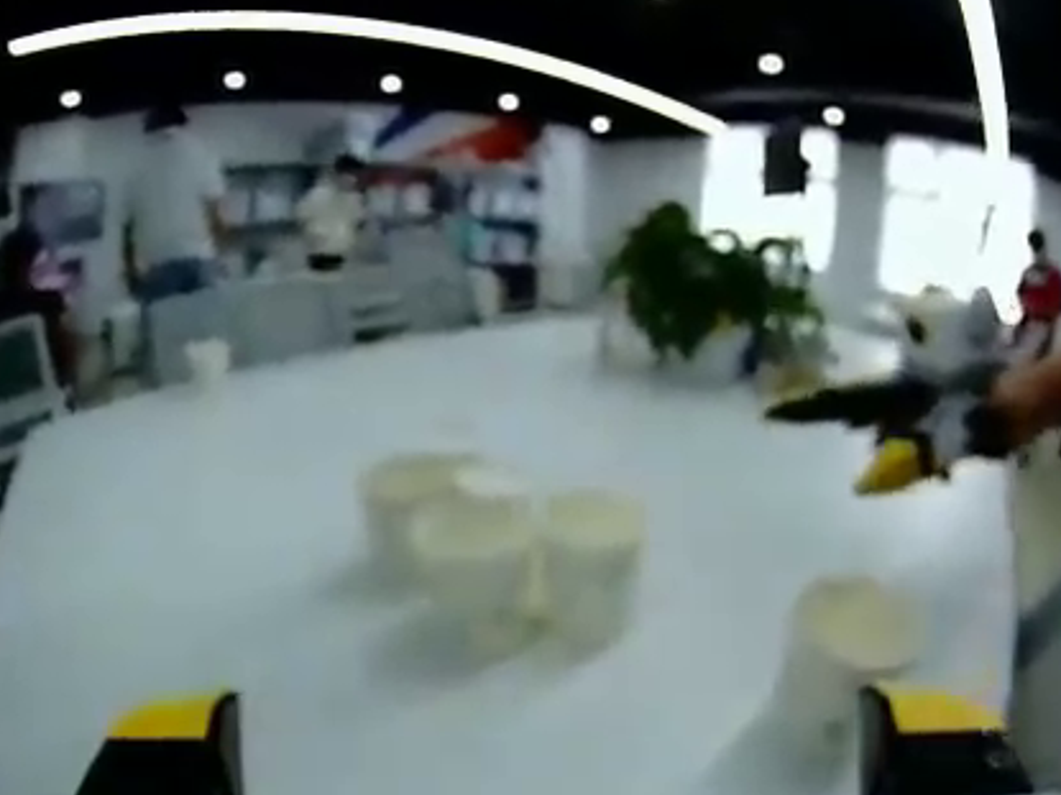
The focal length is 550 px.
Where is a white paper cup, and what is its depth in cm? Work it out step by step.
Position in the image: (591, 527)
Endpoints: (543, 570), (637, 570)
Span in the image = 637 - 543 = 94 px
Real span ≈ 5.6 cm
Distance = focal length × real span / span in the image = 550 × 5.6 / 94 = 32.8 cm
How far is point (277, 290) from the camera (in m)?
1.01
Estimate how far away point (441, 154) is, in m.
4.95
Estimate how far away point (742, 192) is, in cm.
498.9
